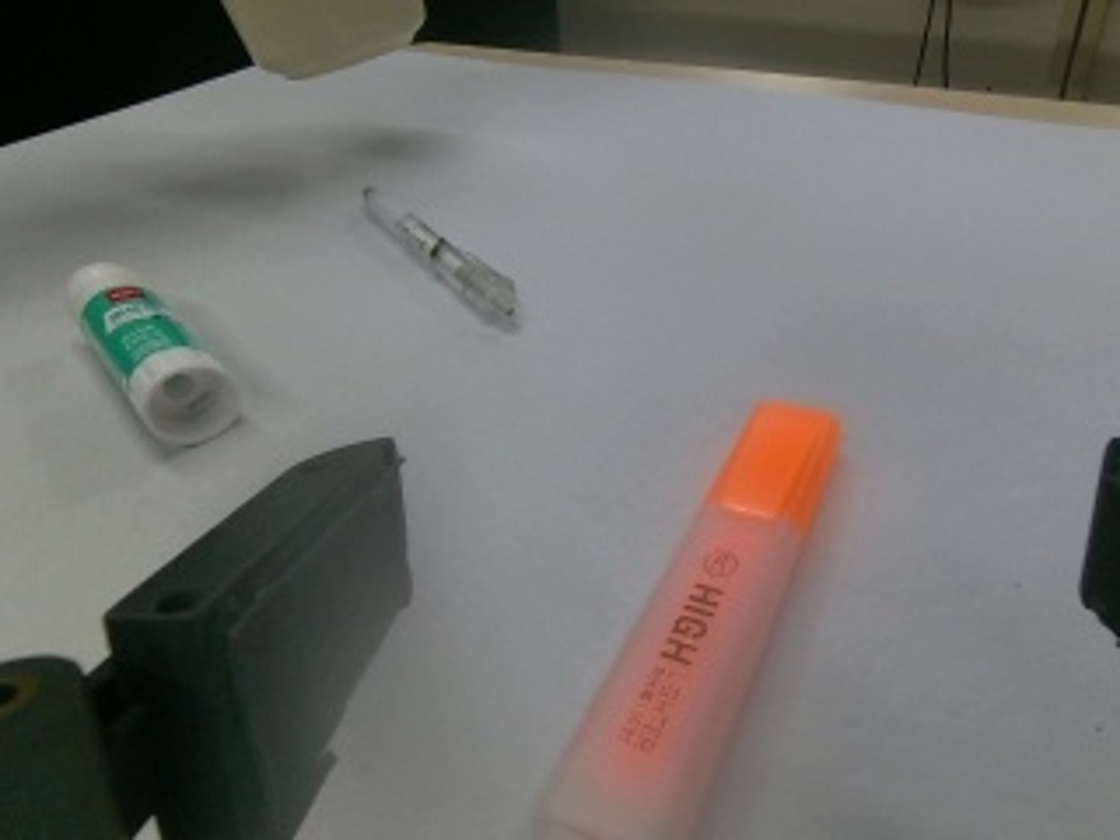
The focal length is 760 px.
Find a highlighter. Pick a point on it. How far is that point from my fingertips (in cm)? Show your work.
Where the fingertips would meet: pixel (734, 463), depth ~ 11.2 cm
Highlighter: pixel (705, 614), depth ~ 14.6 cm
Forward = object depth - fingertip depth = 14.6 - 11.2 = 3.4 cm
Right of the fingertips ~ -0.3 cm
Down from the fingertips ~ 3.1 cm
Straight-line distance = sqrt(forward**2 + right**2 + down**2) = sqrt(3.4**2 + (-0.3)**2 + 3.1**2) = 4.6 cm
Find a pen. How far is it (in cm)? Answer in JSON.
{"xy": [446, 257], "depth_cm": 28.3}
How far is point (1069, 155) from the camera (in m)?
0.34
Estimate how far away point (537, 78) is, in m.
0.49
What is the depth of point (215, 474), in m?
0.21
